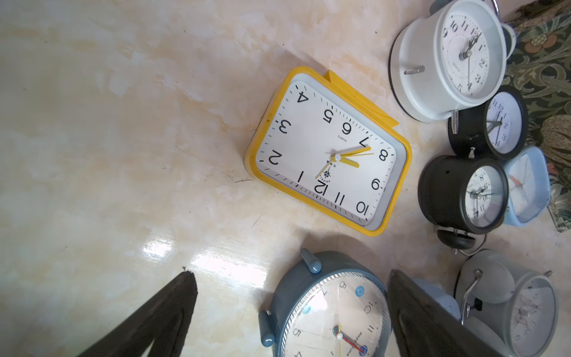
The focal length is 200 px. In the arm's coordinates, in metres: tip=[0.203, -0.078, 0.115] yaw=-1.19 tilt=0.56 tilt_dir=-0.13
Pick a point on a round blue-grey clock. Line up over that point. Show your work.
Round blue-grey clock: pixel (326, 316)
Where the gripper would land: (256, 227)
Gap right in the picture ≈ 0.060 m
Gap up in the picture ≈ -0.074 m
Picture right, in the arm's axes = (cos(yaw), sin(yaw)) = (cos(-1.19), sin(-1.19)) = (0.372, -0.928)
Picture up, in the arm's axes = (-sin(yaw), cos(yaw)) = (0.928, 0.372)
Move = gap right × picture right + gap up × picture up = 0.060 × (0.372, -0.928) + (-0.074) × (0.928, 0.372) = (-0.046, -0.083) m
New position = tip + move = (0.203, -0.078) + (-0.046, -0.083) = (0.157, -0.161) m
Distance to move = √((-0.046)² + (-0.083)²) = 0.095 m
Lined up before moving (within 0.02 m)? 0.095 ≥ 0.02, so no
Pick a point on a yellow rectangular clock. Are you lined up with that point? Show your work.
Yellow rectangular clock: pixel (326, 150)
Where the gripper would land: (256, 227)
Gap right in the picture ≈ 0.074 m
Gap up in the picture ≈ 0.073 m
Picture right, in the arm's axes = (cos(yaw), sin(yaw)) = (cos(-1.19), sin(-1.19)) = (0.372, -0.928)
Picture up, in the arm's axes = (-sin(yaw), cos(yaw)) = (0.928, 0.372)
Move = gap right × picture right + gap up × picture up = 0.074 × (0.372, -0.928) + 0.073 × (0.928, 0.372) = (0.095, -0.042) m
New position = tip + move = (0.203, -0.078) + (0.095, -0.042) = (0.298, -0.120) m
Distance to move = √(0.095² + (-0.042)²) = 0.104 m
Lined up (within 0.02 m)? 0.104 ≥ 0.02, so no
